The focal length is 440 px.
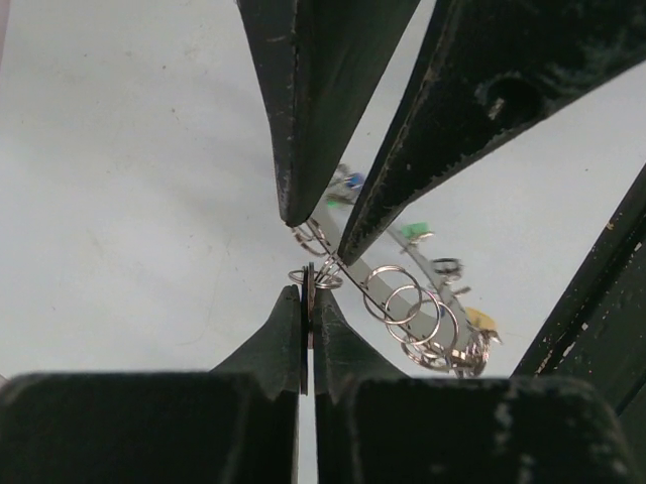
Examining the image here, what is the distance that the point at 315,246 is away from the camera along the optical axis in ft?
1.462

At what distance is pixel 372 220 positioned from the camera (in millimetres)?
97

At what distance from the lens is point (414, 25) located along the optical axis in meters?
0.379

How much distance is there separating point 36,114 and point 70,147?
6.8cm

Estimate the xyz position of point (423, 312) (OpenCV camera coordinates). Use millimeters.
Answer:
(96, 68, 420)

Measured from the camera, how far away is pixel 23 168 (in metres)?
0.568

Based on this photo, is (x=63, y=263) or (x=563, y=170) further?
(x=63, y=263)

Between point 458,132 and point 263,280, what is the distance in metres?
0.419

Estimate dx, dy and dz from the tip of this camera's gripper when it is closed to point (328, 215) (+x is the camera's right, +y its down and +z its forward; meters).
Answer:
(0.010, -0.046, 0.284)

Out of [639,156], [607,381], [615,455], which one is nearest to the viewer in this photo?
[615,455]

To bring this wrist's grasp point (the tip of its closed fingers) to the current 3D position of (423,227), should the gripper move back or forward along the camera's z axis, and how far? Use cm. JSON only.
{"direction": "forward", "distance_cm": 25.5}

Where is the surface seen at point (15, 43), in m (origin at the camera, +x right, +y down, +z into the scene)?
(-0.389, -0.251, 0.537)

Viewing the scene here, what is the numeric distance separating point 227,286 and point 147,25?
30.0 cm

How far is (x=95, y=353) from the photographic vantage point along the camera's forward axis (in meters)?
0.577

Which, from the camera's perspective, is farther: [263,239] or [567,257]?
[263,239]

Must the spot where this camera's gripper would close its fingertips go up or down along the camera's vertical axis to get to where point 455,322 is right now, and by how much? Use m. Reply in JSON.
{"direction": "down", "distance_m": 0.055}

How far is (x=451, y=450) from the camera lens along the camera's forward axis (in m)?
0.031

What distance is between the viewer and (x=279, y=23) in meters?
0.072

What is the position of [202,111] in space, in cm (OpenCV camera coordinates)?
(-13.0, -14.0, 46.3)

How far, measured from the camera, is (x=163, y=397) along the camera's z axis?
0.108ft

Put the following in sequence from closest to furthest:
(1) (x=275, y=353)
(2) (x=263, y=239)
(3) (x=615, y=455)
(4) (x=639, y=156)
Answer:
(3) (x=615, y=455) → (1) (x=275, y=353) → (4) (x=639, y=156) → (2) (x=263, y=239)

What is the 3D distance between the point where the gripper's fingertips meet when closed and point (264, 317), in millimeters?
340

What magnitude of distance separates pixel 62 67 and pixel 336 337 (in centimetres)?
57.8

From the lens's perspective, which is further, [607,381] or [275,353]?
[607,381]

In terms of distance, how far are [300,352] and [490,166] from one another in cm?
33.2

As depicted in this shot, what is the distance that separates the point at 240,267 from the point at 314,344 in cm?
38.9

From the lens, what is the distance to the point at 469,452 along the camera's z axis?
1.22 inches
